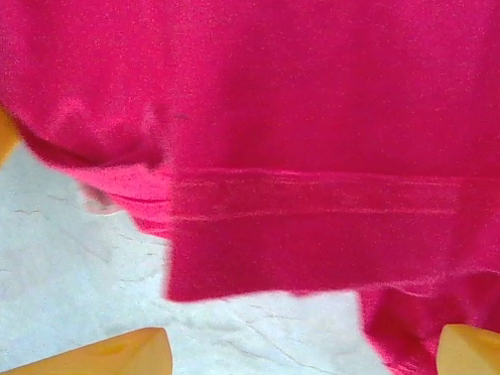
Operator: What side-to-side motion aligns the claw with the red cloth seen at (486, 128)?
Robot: Close to 5.6 cm to the right.
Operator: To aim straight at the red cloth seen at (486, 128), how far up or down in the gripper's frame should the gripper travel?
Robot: Approximately 3.8 cm up.
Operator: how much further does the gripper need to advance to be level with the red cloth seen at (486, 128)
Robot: Around 5.0 cm to go.
